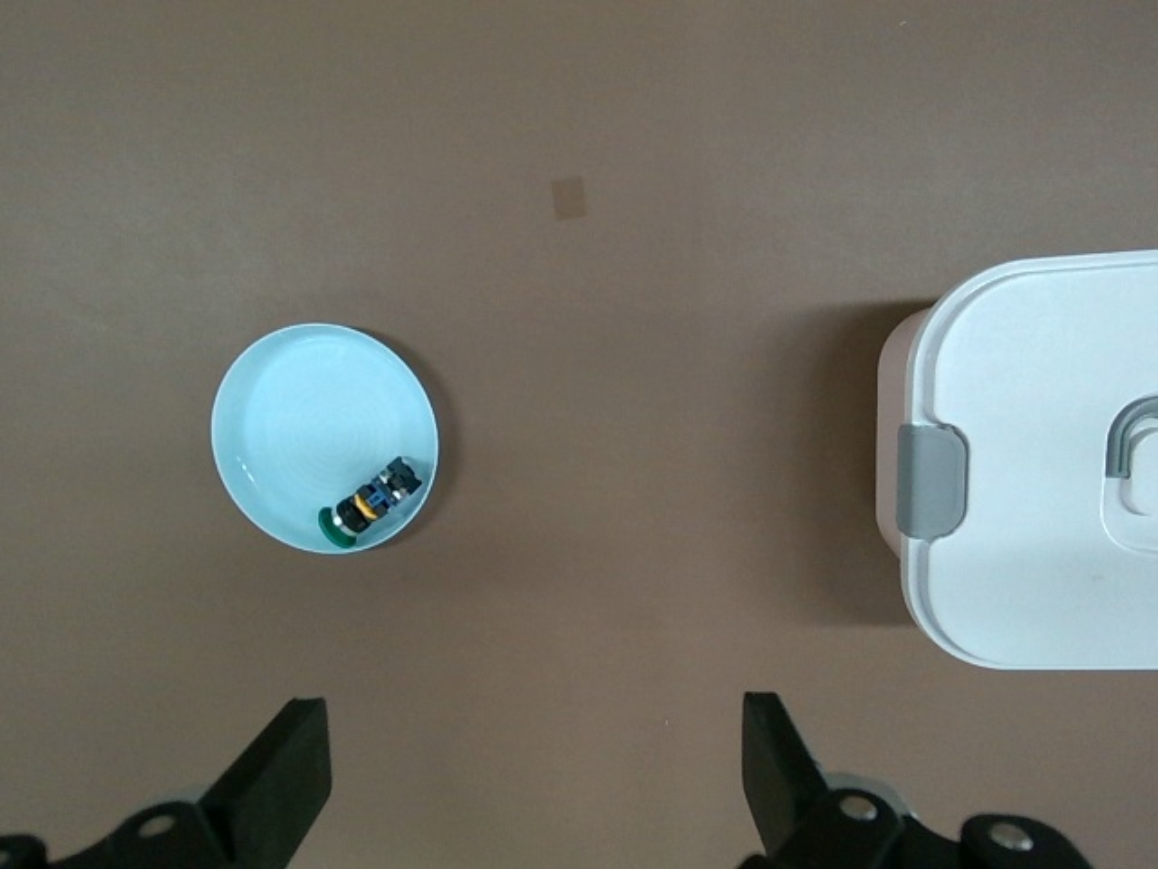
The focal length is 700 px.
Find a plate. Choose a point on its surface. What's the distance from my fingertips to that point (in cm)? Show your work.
Where the fingertips would meet: at (540, 707), depth: about 16.4 cm
Plate: at (319, 406), depth: about 56.5 cm
Ahead = object depth - fingertip depth = 56.5 - 16.4 = 40.1 cm
Right of the fingertips: about -20.4 cm
Down from the fingertips: about -9.1 cm
Straight-line distance = sqrt(ahead^2 + right^2 + down^2) = sqrt(40.1^2 + (-20.4)^2 + (-9.1)^2) = 45.9 cm
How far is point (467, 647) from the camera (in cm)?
59.2
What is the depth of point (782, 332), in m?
0.530
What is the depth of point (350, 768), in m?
0.620
